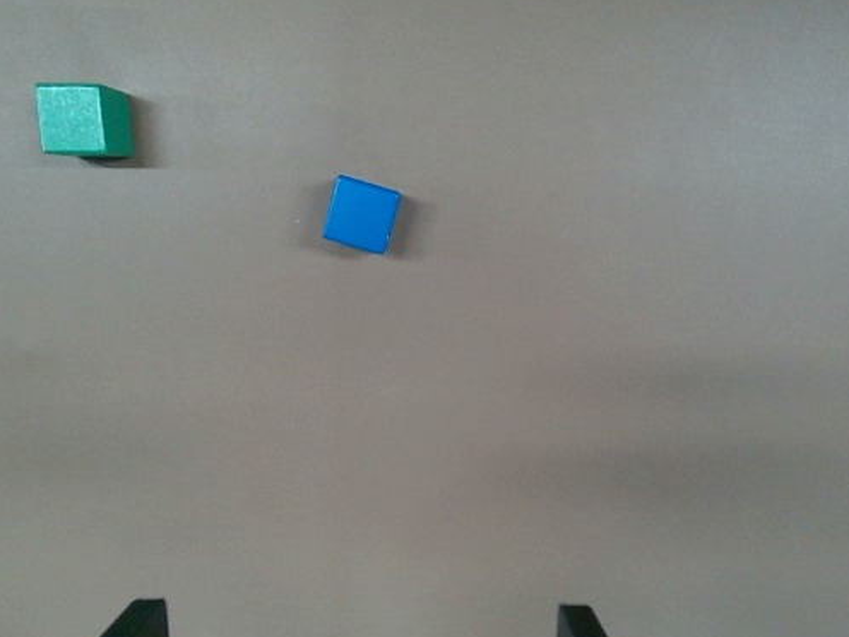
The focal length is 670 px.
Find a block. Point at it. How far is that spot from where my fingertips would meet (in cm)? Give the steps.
Where the fingertips would meet: pixel (370, 619), depth ≈ 16.4 cm
Block: pixel (84, 117), depth ≈ 48.5 cm
Forward = object depth − fingertip depth = 48.5 − 16.4 = 32.1 cm
Right of the fingertips ≈ -23.2 cm
Down from the fingertips ≈ -25.2 cm
Distance = √(forward² + right² + down²) = √(32.1² + (-23.2)² + (-25.2)²) = 46.9 cm
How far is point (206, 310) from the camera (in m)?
0.572
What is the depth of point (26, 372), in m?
0.587
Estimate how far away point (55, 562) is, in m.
0.636
